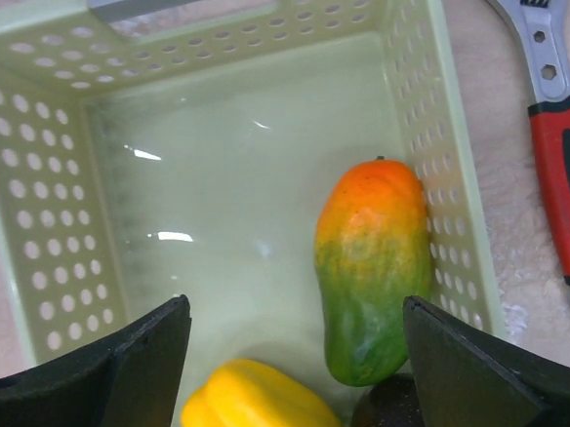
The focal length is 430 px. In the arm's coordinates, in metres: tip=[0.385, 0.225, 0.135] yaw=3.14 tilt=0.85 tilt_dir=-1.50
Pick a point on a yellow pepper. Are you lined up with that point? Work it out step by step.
Yellow pepper: at (258, 421)
Where the gripper would land, going straight down: (312, 288)
Offset right in the picture ~ -0.025 m
Offset up in the picture ~ -0.060 m
Picture right, in the arm's axes = (cos(yaw), sin(yaw)) = (cos(3.14), sin(3.14)) = (-1.000, 0.002)
Picture up, in the arm's axes = (-sin(yaw), cos(yaw)) = (-0.002, -1.000)
Move = offset right * picture right + offset up * picture up = -0.025 * (-1.000, 0.002) + (-0.060) * (-0.002, -1.000) = (0.025, 0.060) m
New position = tip + move = (0.385, 0.225) + (0.025, 0.060) = (0.410, 0.285) m
Length of the move = sqrt(0.025**2 + 0.060**2) = 0.065 m
Lined up (within 0.02 m)? 0.065 >= 0.02, so no
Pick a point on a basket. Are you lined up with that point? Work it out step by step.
Basket: at (168, 140)
Where the gripper would land, going straight down: (312, 288)
Offset right in the picture ~ -0.089 m
Offset up in the picture ~ 0.092 m
Picture right, in the arm's axes = (cos(yaw), sin(yaw)) = (cos(3.14), sin(3.14)) = (-1.000, 0.002)
Picture up, in the arm's axes = (-sin(yaw), cos(yaw)) = (-0.002, -1.000)
Move = offset right * picture right + offset up * picture up = -0.089 * (-1.000, 0.002) + 0.092 * (-0.002, -1.000) = (0.089, -0.092) m
New position = tip + move = (0.385, 0.225) + (0.089, -0.092) = (0.474, 0.133) m
Length of the move = sqrt(0.089**2 + (-0.092)**2) = 0.128 m
Lined up (within 0.02 m)? 0.128 >= 0.02, so no
